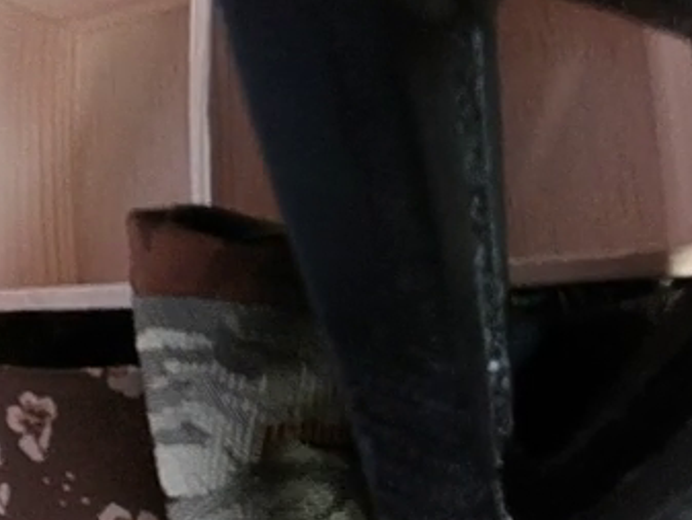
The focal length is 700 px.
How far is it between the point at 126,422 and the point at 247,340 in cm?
4.5

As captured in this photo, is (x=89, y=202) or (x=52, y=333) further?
(x=89, y=202)

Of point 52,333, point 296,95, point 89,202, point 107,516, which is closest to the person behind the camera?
point 296,95

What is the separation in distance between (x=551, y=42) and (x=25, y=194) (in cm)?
12.7

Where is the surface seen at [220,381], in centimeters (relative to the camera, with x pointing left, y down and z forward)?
(1.1, 1.1, 6.1)

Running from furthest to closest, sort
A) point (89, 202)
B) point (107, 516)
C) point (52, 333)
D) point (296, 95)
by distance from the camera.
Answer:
point (89, 202)
point (52, 333)
point (107, 516)
point (296, 95)

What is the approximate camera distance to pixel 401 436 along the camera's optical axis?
1.95 inches

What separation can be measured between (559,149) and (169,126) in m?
0.091

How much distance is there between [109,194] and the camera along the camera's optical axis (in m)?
0.170

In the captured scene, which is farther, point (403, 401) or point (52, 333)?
point (52, 333)

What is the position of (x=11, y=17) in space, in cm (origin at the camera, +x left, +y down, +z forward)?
(8.3, -5.6, 15.1)

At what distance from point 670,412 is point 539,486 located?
1.4cm

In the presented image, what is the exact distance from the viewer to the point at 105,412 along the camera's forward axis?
0.311 feet

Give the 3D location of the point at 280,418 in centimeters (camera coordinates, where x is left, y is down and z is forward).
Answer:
(0.6, 1.3, 5.9)

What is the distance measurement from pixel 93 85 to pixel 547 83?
0.113 meters

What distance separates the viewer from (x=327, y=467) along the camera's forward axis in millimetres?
59

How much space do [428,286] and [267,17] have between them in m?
0.018

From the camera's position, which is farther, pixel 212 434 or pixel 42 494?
pixel 42 494

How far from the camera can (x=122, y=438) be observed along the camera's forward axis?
95 mm

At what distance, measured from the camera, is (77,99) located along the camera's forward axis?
17.3cm

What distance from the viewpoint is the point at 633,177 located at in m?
0.130

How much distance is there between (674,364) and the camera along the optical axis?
2.41 inches

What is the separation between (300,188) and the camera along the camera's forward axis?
0.133ft
